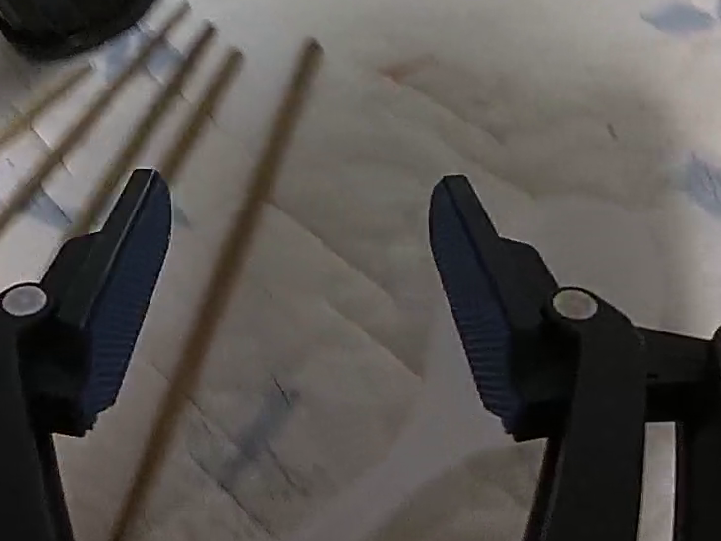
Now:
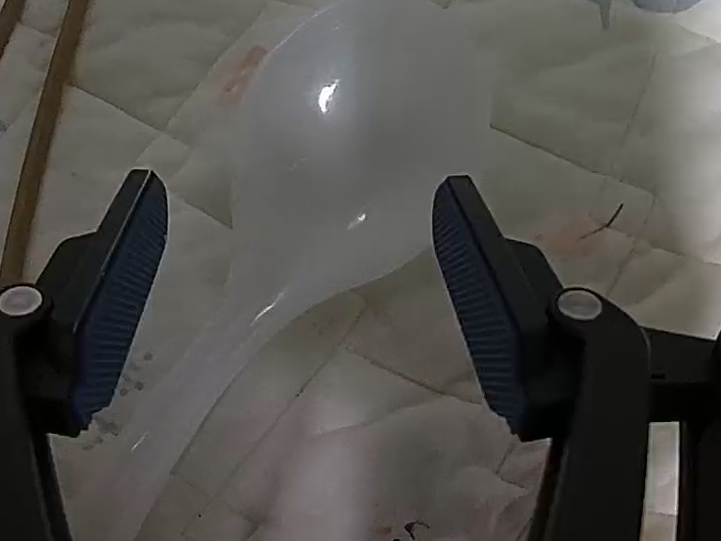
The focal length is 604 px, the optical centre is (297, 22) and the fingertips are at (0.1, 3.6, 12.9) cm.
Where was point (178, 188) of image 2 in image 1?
[373, 329]
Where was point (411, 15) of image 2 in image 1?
[600, 212]
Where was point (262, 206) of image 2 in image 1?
[448, 359]
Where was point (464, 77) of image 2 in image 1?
[634, 278]
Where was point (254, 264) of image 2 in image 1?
[437, 411]
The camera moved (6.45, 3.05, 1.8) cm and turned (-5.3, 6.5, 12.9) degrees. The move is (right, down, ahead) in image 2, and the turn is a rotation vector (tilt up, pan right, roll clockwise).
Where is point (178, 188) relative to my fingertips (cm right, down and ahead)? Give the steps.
Match in image 1: (373, 329)
Lens distortion: too large to triangulate
Depth by eye ≈ 18.8 cm
Right of the camera ≈ -3.9 cm
Down from the camera ≈ 5.4 cm
From the fingertips = (right, down, depth) − fingertips = (-3.9, 5.4, 18.8) − (0.1, 3.6, 12.9) = (-4.0, 1.8, 5.9) cm
Between the fingers? no
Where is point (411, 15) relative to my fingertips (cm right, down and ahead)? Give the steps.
Match in image 1: (600, 212)
Lens distortion: too large to triangulate
Depth by eye ≈ 17.4 cm
Right of the camera = (x − centre x) × depth ÷ focal length = (411 − 297) × 17.4 ÷ 604 = 3.3 cm
Down from the camera = (y − centre y) × depth ÷ focal length = (15 − 22) × 17.4 ÷ 604 = -0.2 cm
From the fingertips = (right, down, depth) − fingertips = (3.3, -0.2, 17.4) − (0.1, 3.6, 12.9) = (3.2, -3.8, 4.5) cm
Between the fingers? no
